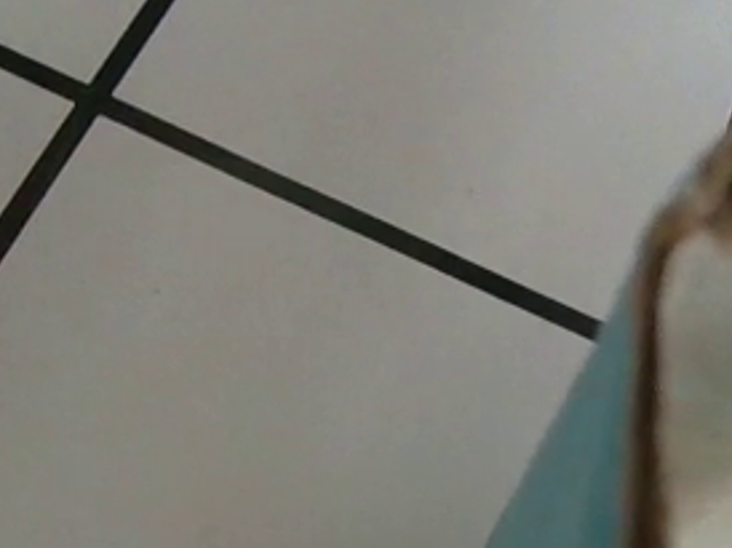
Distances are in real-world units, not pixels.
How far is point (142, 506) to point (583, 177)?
The actual distance between point (142, 506) and point (583, 177) is close to 3.5 in.
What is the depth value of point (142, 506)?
The camera sees point (142, 506) at a depth of 5.8 in.
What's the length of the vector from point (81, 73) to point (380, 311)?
The real-world distance between point (81, 73) and point (380, 311) is approximately 2.4 in.
